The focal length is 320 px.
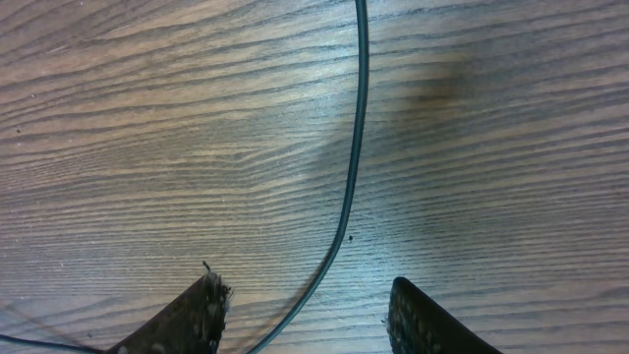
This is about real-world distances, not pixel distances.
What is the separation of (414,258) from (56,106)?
0.220m

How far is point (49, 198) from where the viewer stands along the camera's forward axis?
0.696 ft

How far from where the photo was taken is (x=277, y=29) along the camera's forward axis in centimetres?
14.2

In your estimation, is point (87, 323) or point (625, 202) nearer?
point (625, 202)

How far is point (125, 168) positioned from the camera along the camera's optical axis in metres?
0.189

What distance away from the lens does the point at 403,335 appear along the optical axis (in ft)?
0.273

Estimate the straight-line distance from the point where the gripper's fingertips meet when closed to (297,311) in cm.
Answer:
10.6

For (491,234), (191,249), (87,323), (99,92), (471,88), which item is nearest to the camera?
(471,88)

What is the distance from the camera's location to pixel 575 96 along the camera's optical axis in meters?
0.126

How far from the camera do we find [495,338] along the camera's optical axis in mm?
173

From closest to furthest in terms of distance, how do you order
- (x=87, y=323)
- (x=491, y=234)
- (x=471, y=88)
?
(x=471, y=88) < (x=491, y=234) < (x=87, y=323)

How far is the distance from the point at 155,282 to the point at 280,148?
0.138 metres

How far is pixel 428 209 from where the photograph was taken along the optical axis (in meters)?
0.156

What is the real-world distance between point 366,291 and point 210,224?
3.88 inches

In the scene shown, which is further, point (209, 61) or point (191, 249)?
point (191, 249)

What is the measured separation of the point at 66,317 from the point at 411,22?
324 millimetres

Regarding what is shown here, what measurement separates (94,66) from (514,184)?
21.8cm

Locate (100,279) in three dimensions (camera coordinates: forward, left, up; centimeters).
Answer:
(23.0, 15.4, -7.6)

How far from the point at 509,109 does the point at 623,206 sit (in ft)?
0.216

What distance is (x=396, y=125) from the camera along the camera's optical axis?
0.476ft

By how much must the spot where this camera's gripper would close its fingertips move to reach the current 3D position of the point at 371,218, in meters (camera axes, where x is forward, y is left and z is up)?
(0.070, -0.031, 0.013)

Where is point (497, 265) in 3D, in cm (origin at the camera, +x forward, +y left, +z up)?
(15.8, -9.3, -4.5)

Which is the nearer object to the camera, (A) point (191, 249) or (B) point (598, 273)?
(B) point (598, 273)

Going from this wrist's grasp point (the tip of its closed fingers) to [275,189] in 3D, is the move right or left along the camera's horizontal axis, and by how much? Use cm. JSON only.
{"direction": "left", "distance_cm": 1.9}

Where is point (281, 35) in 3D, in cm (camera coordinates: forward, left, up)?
(14.3, 1.3, 6.3)

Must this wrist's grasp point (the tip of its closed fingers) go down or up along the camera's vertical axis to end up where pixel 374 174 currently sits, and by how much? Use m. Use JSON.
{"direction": "up", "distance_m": 0.035}

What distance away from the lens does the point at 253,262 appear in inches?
7.56
